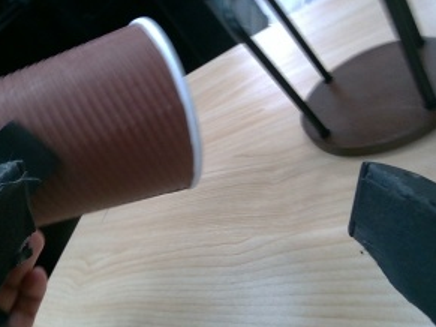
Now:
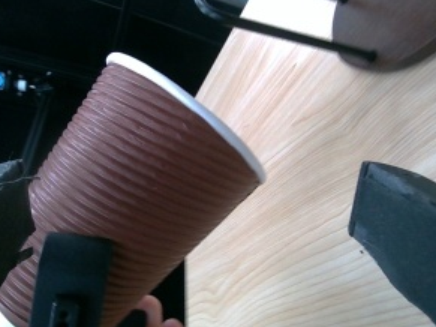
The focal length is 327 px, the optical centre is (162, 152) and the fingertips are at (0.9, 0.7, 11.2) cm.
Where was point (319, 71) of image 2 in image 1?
[279, 124]
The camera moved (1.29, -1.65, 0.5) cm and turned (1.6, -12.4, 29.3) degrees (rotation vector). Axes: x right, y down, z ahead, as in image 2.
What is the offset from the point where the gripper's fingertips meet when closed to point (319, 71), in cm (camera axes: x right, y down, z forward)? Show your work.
Match in image 1: (279, 124)
Lens distortion: small
Without the rotation = (279, 124) rotated by (-1.6, 12.4, -29.3) degrees = (332, 53)
Disparity in y = 53 - 71 = -18 px
Pixels from centre = 53 - 152 = -99 px
Depth = (focal length · move down - pixels from centre · move ahead) / disparity = (327 · (-1.65) - (-99) · 0.5) / (-18) = (-539.55 - (-49.5)) / (-18) = -490.05 / (-18) = 27.2 cm
Right of the camera ≈ 13.2 cm
Down from the camera ≈ -6.8 cm
From the fingertips = (right, down, depth) - fingertips = (13.2, -6.8, 27.2) - (0.9, 0.7, 11.2) = (12.3, -7.5, 16.0) cm
Between the fingers? no
